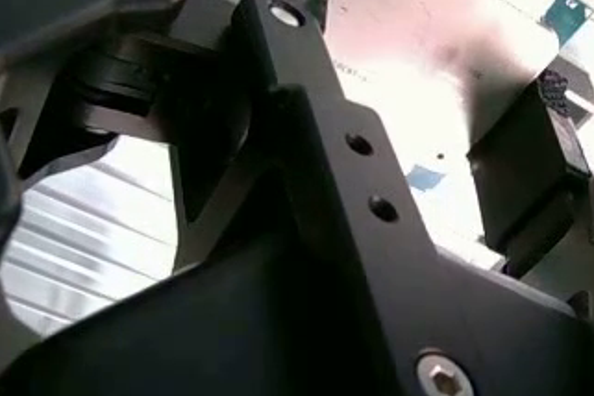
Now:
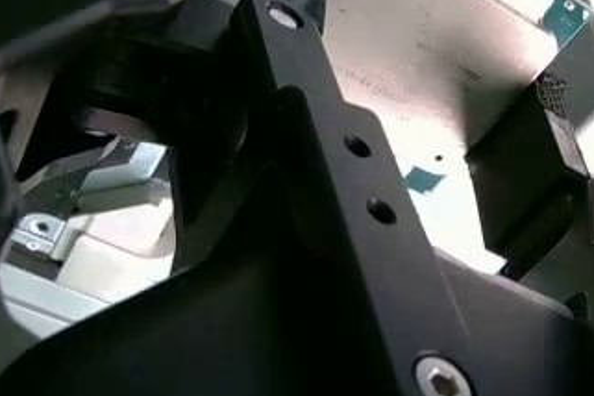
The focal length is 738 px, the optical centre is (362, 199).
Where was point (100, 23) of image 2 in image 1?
on the gripper
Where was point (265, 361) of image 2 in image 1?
on the gripper
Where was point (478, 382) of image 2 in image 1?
on the gripper
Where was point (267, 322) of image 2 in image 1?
on the gripper
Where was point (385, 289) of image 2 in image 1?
on the gripper
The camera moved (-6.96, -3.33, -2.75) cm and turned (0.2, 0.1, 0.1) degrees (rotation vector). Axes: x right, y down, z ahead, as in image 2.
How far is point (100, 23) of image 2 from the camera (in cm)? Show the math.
In image 1: it moves with the camera, so can't triangulate
Estimated depth: about 9.6 cm
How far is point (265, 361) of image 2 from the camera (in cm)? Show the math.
In image 1: it moves with the camera, so can't triangulate
Estimated depth: about 7.2 cm
